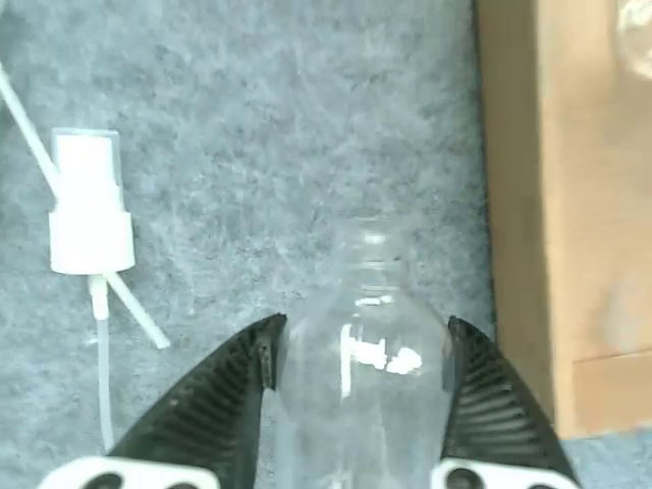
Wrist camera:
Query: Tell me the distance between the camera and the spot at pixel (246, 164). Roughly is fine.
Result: The spot at pixel (246, 164) appears at a camera distance of 15 cm.
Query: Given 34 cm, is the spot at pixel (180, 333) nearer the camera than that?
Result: Yes
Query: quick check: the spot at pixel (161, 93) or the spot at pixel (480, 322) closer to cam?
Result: Of the spot at pixel (161, 93) and the spot at pixel (480, 322), the one in front from the camera's view is the spot at pixel (161, 93).
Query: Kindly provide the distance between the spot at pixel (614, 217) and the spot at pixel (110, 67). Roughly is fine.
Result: The 3D distance between the spot at pixel (614, 217) and the spot at pixel (110, 67) comes to 17 cm.
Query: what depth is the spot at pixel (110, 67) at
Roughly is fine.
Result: By my estimate, the spot at pixel (110, 67) is 14 cm from the camera.
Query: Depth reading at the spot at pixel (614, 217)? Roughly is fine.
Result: The spot at pixel (614, 217) lies at roughly 16 cm from the camera.
